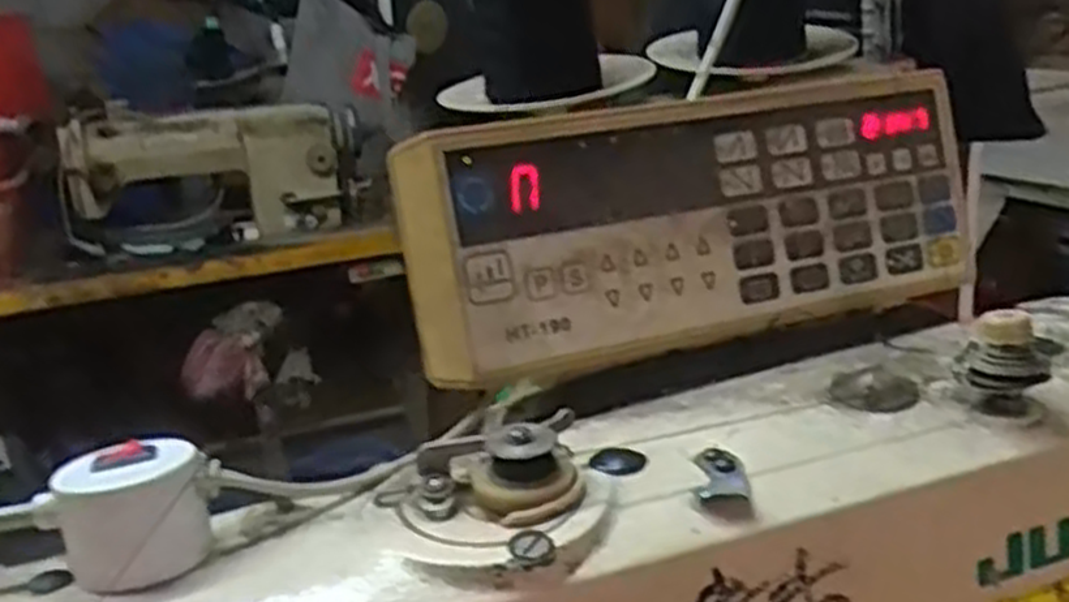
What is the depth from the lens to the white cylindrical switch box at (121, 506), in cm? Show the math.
Edges: (56, 518), (209, 518)
True size across the view ≈ 3.9 cm
Size in pixels = 209 - 56 = 153 px
Focal length ≈ 1020 px
Depth = focal length × true size / size in pixels = 1020 × 3.9 / 153 = 26.0 cm
